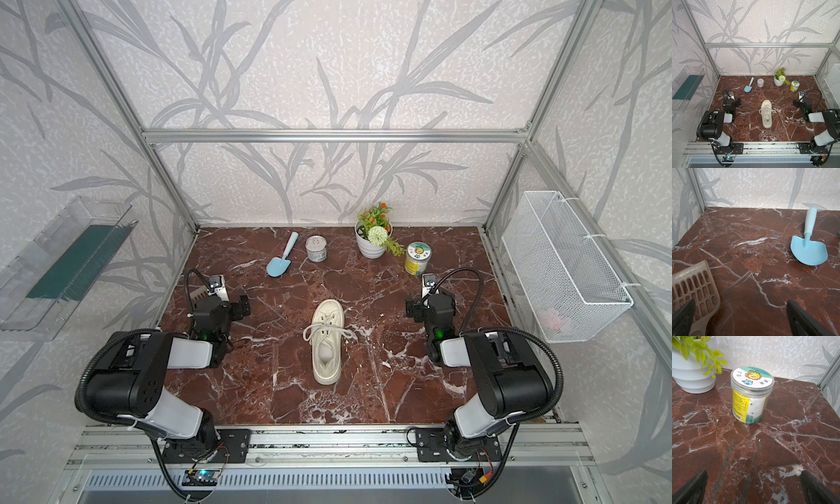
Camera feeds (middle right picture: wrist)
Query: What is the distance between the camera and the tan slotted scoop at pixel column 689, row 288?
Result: The depth is 6.2 inches.
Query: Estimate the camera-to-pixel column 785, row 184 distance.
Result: 14.6 inches from the camera.
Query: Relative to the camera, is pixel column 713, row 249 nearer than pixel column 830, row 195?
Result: Yes
